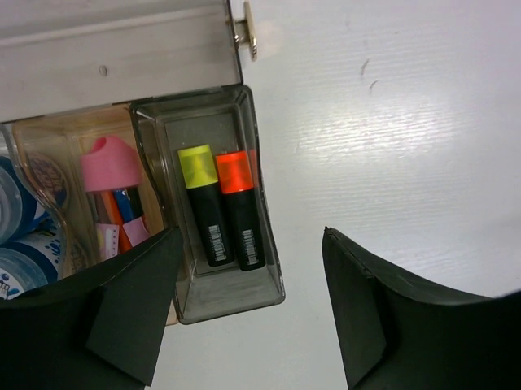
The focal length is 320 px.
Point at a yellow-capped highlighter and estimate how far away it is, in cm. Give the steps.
Pixel: (203, 207)
Edges: (193, 147), (221, 264)
Size in pixels = √((221 − 193)² + (264 − 147)²) = 120 px
True size ≈ 10.3 cm
Depth = focal length × true size / size in pixels = 320 × 10.3 / 120 = 27.5 cm
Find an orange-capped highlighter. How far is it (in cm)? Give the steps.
Pixel: (241, 210)
Edges: (230, 153), (253, 269)
Size in pixels = √((253 − 230)² + (269 − 153)²) = 118 px
True size ≈ 10.4 cm
Depth = focal length × true size / size in pixels = 320 × 10.4 / 118 = 28.2 cm
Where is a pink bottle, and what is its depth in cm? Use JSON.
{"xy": [110, 163], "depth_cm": 23.4}
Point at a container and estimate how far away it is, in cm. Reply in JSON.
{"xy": [206, 128], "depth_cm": 27.2}
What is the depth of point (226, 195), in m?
0.268
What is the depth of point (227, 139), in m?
0.275
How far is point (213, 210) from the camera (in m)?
0.267
